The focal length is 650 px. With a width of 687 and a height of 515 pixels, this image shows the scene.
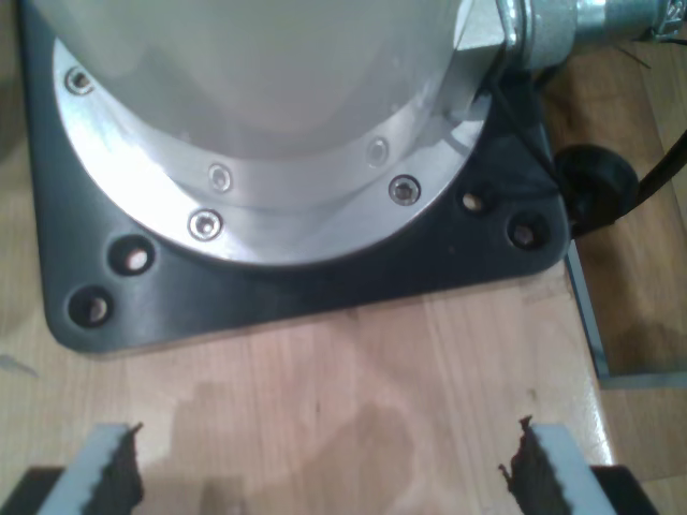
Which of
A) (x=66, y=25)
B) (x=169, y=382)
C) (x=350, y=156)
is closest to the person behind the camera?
(x=66, y=25)

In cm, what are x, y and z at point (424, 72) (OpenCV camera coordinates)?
(1.7, -3.9, 13.6)

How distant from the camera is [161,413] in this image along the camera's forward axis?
0.18 meters

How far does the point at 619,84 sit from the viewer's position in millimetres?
1023

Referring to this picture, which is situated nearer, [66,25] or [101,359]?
[66,25]

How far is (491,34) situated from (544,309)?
79mm

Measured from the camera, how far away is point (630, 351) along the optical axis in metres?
0.92

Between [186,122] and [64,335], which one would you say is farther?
[64,335]

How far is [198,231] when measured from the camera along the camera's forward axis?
17.2 cm

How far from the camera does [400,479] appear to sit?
0.18 metres

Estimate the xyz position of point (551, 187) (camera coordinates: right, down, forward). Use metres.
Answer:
(0.059, -0.021, 0.188)

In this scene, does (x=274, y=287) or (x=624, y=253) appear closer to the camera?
(x=274, y=287)

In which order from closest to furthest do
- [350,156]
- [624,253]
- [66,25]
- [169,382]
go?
[66,25] < [350,156] < [169,382] < [624,253]

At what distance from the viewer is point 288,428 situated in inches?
7.03

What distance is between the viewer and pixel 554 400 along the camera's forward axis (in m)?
0.18

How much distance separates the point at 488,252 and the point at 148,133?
0.314 feet

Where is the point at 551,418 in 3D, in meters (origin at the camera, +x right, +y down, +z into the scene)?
(0.057, 0.043, 0.182)

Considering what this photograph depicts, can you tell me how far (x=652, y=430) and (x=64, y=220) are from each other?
958mm

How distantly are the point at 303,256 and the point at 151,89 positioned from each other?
6.6 cm

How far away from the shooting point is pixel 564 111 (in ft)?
3.32

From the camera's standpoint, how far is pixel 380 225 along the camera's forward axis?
0.571 ft

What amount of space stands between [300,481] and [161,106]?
0.344 feet

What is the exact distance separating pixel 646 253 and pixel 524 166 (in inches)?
33.76
